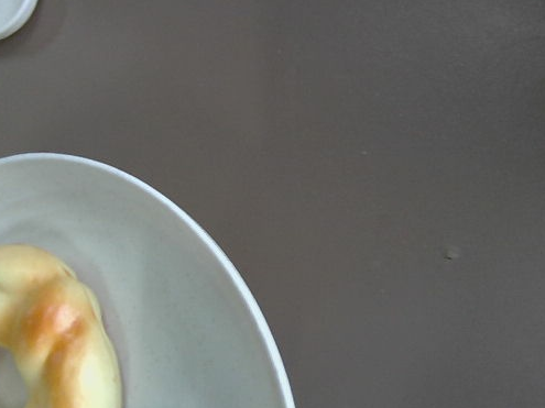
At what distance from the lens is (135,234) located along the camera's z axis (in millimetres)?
181

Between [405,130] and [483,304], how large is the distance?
8.9cm

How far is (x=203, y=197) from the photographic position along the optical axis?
0.913 ft

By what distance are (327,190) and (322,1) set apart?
10.3 cm

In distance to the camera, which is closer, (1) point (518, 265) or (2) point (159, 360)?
(2) point (159, 360)

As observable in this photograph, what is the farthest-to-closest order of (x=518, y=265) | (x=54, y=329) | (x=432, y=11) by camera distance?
(x=432, y=11) → (x=518, y=265) → (x=54, y=329)

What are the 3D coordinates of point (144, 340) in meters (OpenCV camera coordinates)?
(-0.046, 0.049, 0.182)

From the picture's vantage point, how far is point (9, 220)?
0.194 m

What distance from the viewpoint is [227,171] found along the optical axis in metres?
0.276

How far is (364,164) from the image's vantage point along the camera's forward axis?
0.843 feet

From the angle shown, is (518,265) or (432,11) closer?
(518,265)

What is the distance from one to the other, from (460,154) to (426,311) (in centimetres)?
7.6

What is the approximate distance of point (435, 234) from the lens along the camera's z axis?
24.5 centimetres

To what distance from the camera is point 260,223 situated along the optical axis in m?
0.268

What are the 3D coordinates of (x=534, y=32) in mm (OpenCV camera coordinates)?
(124, -81, 242)

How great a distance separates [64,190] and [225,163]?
107 millimetres

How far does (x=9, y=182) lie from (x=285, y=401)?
0.125 m

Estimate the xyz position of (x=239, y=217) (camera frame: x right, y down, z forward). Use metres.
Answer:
(-0.018, 0.007, 0.272)

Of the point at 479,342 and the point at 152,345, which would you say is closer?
the point at 152,345

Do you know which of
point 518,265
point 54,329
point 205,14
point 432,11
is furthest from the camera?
point 205,14

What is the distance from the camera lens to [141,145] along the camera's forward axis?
0.291 metres

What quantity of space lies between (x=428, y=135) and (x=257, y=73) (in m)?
0.097

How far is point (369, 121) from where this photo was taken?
25.8 cm
